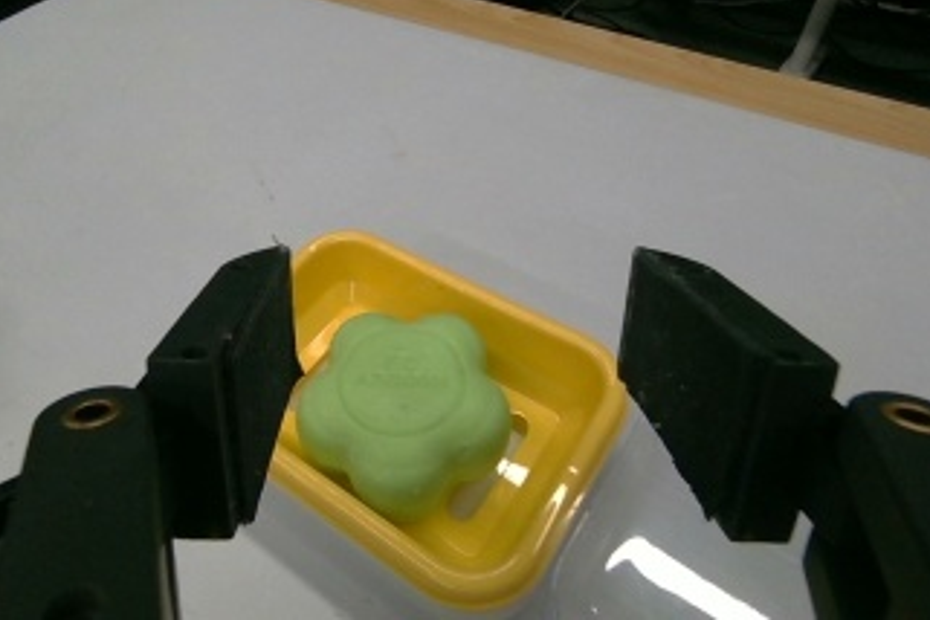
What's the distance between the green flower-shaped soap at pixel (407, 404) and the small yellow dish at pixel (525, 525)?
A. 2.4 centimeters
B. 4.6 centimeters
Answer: B. 4.6 centimeters
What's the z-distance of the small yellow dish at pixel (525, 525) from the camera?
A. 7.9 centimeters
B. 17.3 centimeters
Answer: B. 17.3 centimeters
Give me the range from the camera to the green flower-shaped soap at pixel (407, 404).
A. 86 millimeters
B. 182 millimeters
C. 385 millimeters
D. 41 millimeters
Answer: B. 182 millimeters
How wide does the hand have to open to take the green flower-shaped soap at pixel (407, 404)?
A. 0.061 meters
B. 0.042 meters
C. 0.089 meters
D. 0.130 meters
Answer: A. 0.061 meters
